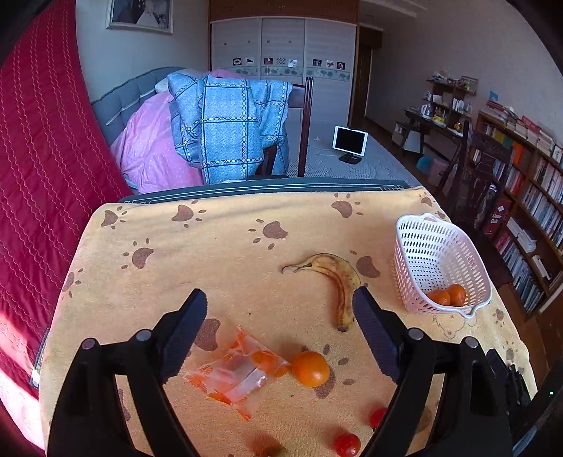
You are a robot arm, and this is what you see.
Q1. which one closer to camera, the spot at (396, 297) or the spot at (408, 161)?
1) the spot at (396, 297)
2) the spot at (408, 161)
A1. 1)

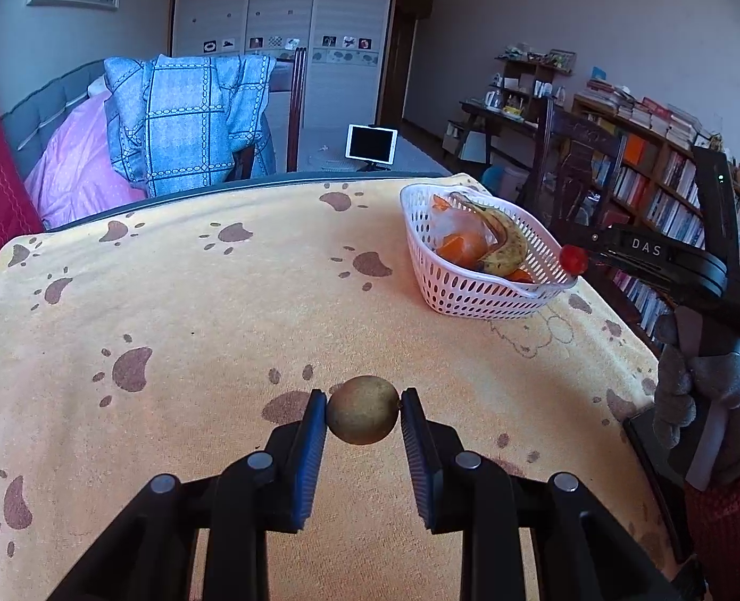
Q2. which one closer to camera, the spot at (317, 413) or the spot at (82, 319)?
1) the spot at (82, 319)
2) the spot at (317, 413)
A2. 2)

